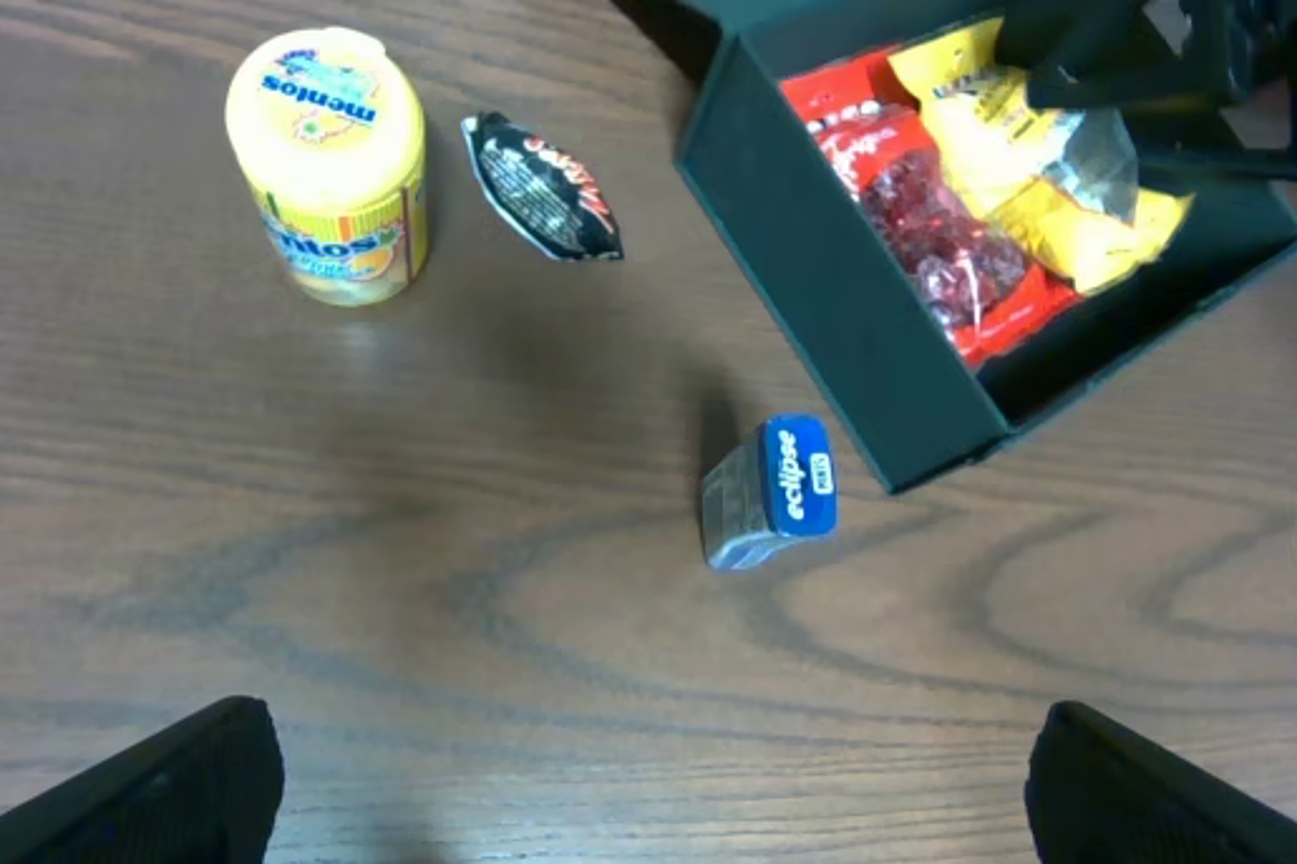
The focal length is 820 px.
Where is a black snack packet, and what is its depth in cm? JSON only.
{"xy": [545, 192], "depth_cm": 33.4}
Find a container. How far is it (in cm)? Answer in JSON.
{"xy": [326, 114], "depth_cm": 23.7}
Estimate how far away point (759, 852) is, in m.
0.298
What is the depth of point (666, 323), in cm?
34.8
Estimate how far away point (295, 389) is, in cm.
30.4
